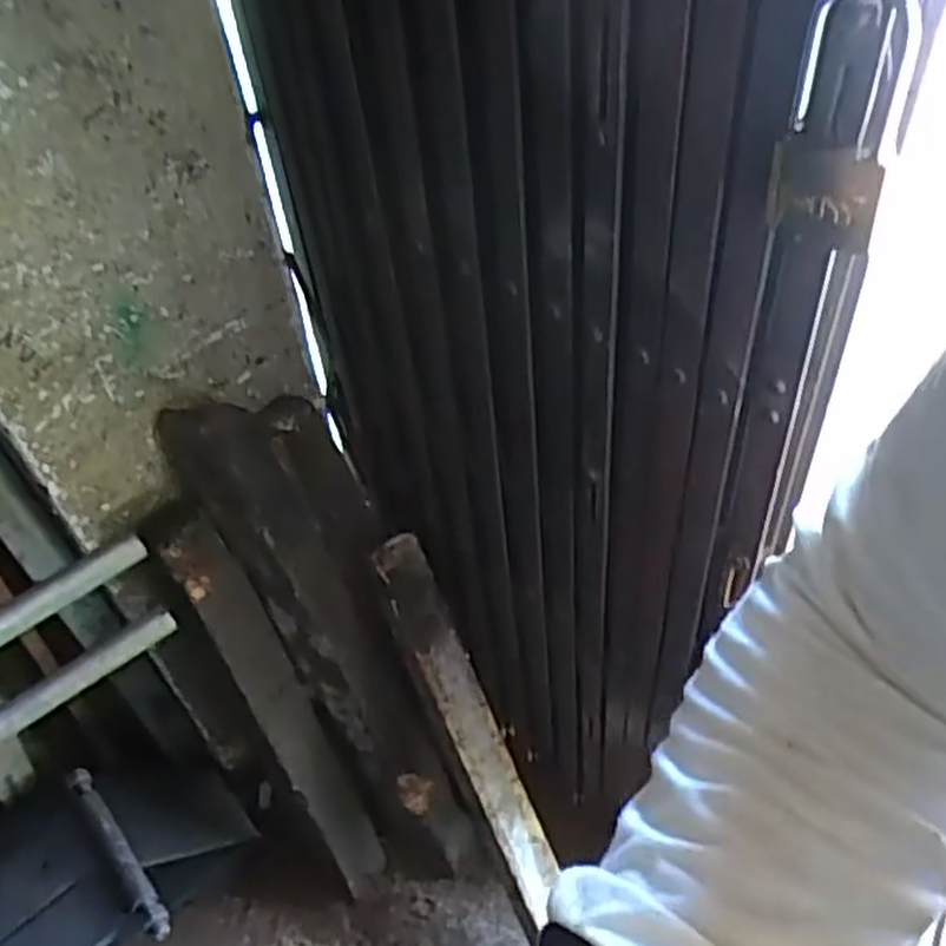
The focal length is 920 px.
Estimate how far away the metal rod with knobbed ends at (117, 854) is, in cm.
90.2
